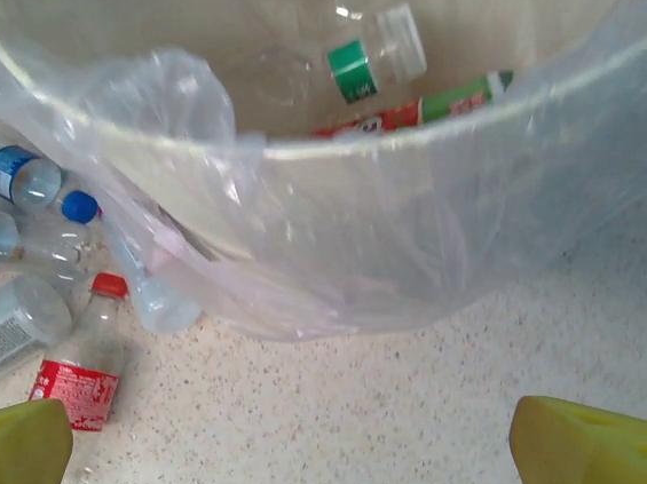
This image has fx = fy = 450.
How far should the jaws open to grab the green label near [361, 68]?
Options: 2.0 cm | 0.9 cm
2.0 cm
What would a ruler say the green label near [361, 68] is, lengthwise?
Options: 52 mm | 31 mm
31 mm
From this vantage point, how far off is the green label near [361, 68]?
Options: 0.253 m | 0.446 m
0.253 m
